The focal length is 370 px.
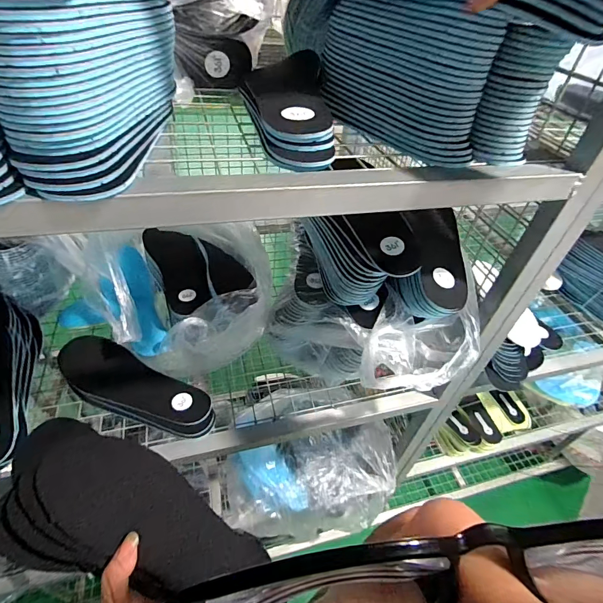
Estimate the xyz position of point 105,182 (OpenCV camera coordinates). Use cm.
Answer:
(-12.0, -7.3, 22.7)

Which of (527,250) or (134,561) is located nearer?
(134,561)

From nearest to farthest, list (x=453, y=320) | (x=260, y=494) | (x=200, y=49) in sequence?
(x=200, y=49)
(x=453, y=320)
(x=260, y=494)

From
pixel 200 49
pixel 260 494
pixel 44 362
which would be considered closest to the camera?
pixel 200 49

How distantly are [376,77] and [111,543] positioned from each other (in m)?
0.474

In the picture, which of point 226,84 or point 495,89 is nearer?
point 495,89

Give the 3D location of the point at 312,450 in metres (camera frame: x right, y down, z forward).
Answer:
(0.023, 0.308, 0.765)

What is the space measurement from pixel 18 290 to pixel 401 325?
56.8cm

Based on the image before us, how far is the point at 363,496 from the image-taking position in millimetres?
780

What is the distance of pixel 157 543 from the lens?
0.307 meters

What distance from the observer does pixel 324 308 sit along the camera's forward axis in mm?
477

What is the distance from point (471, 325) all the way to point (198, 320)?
36.2cm

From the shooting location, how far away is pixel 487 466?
4.261 ft

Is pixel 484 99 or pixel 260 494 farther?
pixel 260 494

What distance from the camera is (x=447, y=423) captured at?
0.884m

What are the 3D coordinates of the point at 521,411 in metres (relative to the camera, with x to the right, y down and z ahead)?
(0.568, 0.285, 0.955)

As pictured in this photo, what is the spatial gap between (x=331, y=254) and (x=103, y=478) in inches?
12.93

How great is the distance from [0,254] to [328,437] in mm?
649

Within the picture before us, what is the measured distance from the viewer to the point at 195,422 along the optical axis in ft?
1.649

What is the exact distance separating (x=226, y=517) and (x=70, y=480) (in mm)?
511

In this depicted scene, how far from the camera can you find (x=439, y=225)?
0.479 meters

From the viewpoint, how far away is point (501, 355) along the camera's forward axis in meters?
0.565

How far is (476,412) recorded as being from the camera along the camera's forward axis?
93.6 cm
